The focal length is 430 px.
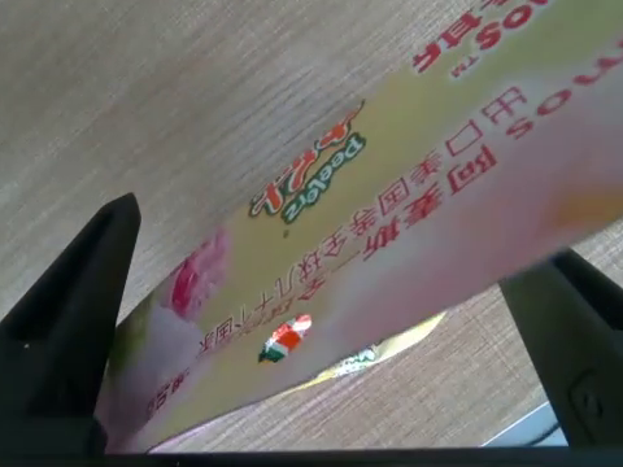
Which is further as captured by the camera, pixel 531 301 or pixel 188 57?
pixel 188 57

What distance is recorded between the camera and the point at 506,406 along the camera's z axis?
20.9 cm

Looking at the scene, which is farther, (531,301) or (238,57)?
(238,57)

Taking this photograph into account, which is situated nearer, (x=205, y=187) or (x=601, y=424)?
(x=601, y=424)

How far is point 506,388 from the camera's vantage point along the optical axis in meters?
0.21

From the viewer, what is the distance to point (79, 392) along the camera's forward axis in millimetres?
78

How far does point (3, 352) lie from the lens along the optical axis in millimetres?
67

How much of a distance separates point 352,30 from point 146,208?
135 millimetres

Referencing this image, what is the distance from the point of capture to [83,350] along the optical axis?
8.0 centimetres

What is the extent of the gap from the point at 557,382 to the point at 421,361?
0.397ft

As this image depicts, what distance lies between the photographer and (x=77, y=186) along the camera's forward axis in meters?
0.21

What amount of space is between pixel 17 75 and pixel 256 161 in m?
0.14

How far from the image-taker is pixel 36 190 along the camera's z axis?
211mm

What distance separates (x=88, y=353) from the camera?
0.272 ft

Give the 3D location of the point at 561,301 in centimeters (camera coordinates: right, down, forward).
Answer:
(5.0, 1.4, 9.0)

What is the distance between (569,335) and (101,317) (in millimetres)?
97

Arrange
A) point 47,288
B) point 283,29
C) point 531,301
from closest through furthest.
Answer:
1. point 47,288
2. point 531,301
3. point 283,29

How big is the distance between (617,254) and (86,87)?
27.0cm

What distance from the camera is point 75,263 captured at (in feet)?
0.28

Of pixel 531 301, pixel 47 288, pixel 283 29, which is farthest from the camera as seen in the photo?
pixel 283 29

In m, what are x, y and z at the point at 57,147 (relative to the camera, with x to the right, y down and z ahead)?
(-0.134, -0.046, 0.210)

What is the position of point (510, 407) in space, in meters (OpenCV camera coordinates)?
(0.094, 0.083, 0.209)

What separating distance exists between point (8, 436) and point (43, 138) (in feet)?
0.66
